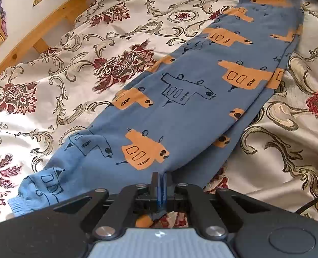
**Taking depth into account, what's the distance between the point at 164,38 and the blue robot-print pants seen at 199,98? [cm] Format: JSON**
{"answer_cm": 22.3}

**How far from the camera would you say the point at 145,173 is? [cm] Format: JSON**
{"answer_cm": 20.0}

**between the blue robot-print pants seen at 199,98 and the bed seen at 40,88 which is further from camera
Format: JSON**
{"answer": "bed"}

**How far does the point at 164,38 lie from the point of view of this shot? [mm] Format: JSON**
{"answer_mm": 386}

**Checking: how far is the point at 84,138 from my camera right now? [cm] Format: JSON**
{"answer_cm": 24.2}

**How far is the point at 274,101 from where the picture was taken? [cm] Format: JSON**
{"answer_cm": 18.4}

